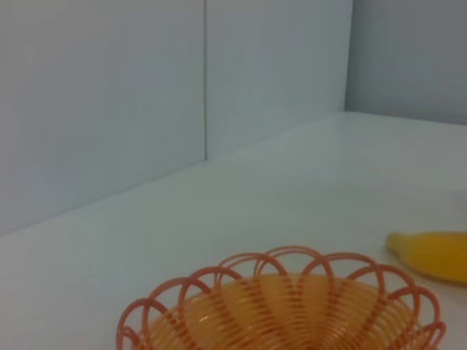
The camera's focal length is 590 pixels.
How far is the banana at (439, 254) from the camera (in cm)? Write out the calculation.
True size ≈ 3.4 cm
Opposite edges: (439, 232), (439, 280)
Size in pixels = 280 - 232 = 48 px
Distance = focal length × true size / size in pixels = 590 × 3.4 / 48 = 41.8 cm
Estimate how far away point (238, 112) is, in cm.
72.9
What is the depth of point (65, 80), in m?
0.52
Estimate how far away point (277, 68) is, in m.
0.77
